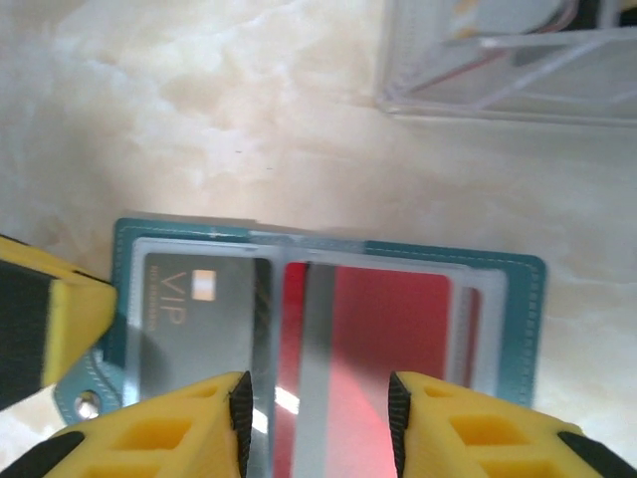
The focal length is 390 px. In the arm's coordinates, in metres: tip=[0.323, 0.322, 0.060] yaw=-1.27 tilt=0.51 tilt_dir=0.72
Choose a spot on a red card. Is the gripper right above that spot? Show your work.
Red card: pixel (398, 320)
Where the gripper would land: (345, 351)
Gap right in the picture ≈ 0.018 m
Gap up in the picture ≈ 0.010 m
Picture right, in the arm's axes = (cos(yaw), sin(yaw)) = (cos(-1.27), sin(-1.27)) = (0.296, -0.955)
Picture up, in the arm's axes = (-sin(yaw), cos(yaw)) = (0.955, 0.296)
Move = gap right × picture right + gap up × picture up = 0.018 × (0.296, -0.955) + 0.010 × (0.955, 0.296) = (0.015, -0.014) m
Goal = tip + move = (0.323, 0.322) + (0.015, -0.014) = (0.338, 0.308) m
Distance to move = √(0.015² + (-0.014)²) = 0.021 m
Lined up (within 0.02 m)? 0.021 ≥ 0.02, so no
